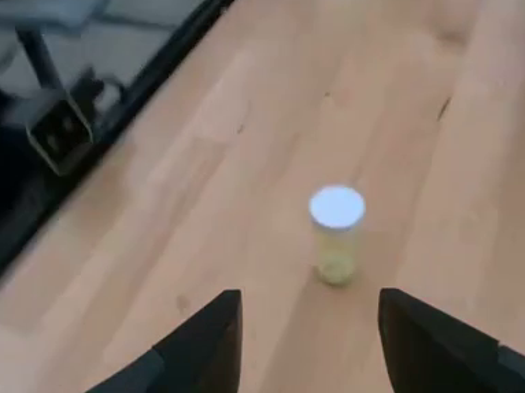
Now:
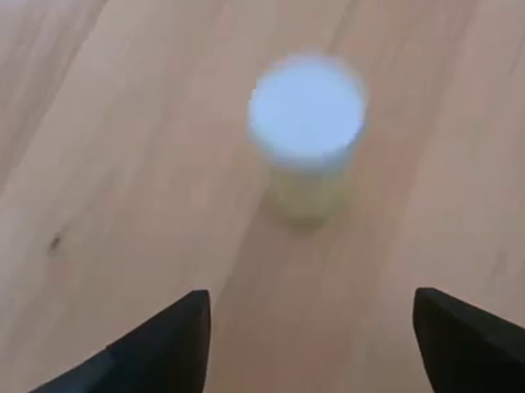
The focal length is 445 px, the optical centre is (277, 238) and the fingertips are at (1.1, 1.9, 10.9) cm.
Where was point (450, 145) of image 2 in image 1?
[421, 241]
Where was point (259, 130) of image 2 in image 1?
[311, 214]
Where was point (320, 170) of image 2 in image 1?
[343, 231]
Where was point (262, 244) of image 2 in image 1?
[310, 299]
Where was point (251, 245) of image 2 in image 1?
[303, 300]
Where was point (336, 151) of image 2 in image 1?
[353, 222]
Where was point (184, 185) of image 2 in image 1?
[261, 268]
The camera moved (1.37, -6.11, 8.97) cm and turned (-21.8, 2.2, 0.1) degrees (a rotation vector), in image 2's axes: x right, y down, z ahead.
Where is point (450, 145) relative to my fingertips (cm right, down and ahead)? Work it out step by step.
Same point in image 1: (421, 241)
Lens distortion: small
With the camera's turn undone = (421, 241) rotated by (21.8, -2.2, -0.1) degrees = (412, 64)
Parallax in y = 64 - 145 = -81 px
Pixels from centre = 64 - 238 = -174 px
Depth = (focal length · move down - pixels from centre · move ahead) / parallax = (445 · (-6.11) - (-174) · 8.97) / (-81) = (-2718.95 - (-1560.78)) / (-81) = -1158.17 / (-81) = 14.3 cm
Right of the camera = (x - centre x) · depth / focal length = (450 - 277) · 14.3 / 445 = 5.6 cm
Down from the camera = (y - centre y) · depth / focal length = (145 - 238) · 14.3 / 445 = -3.0 cm
Offset = (right, down, depth) - fingertips = (5.6, -3.0, 14.3) - (1.1, 1.9, 10.9) = (4.5, -4.9, 3.4) cm
Between the fingers? no
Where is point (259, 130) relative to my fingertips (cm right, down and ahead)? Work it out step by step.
Same point in image 1: (311, 214)
Lens distortion: small
With the camera's turn undone = (311, 214) rotated by (21.8, -2.2, -0.1) degrees = (296, 32)
Parallax in y = 32 - 130 = -98 px
Pixels from centre = 32 - 238 = -206 px
Depth = (focal length · move down - pixels from centre · move ahead) / parallax = (445 · (-6.11) - (-206) · 8.97) / (-98) = (-2718.95 - (-1847.82)) / (-98) = -871.13 / (-98) = 8.9 cm
Right of the camera = (x - centre x) · depth / focal length = (259 - 277) · 8.9 / 445 = -0.4 cm
Down from the camera = (y - centre y) · depth / focal length = (130 - 238) · 8.9 / 445 = -2.2 cm
Offset = (right, down, depth) - fingertips = (-0.4, -2.2, 8.9) - (1.1, 1.9, 10.9) = (-1.5, -4.1, -2.0) cm
Between the fingers? no
